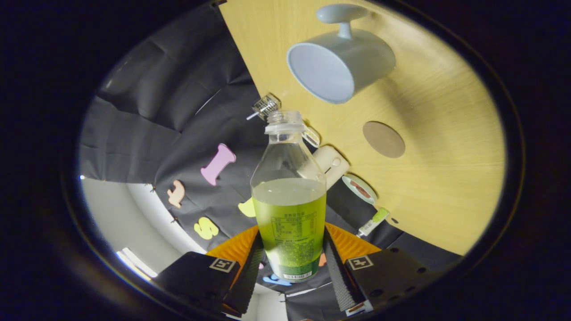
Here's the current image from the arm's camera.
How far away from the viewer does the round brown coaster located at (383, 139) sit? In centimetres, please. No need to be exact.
roughly 27 centimetres
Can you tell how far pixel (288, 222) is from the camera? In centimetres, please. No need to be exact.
roughly 10 centimetres
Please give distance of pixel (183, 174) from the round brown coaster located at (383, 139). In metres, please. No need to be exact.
roughly 1.20 metres
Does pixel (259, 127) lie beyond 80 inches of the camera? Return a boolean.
false
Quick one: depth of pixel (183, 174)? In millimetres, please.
roughly 869 millimetres
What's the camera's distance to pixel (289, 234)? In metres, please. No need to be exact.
roughly 0.10 metres
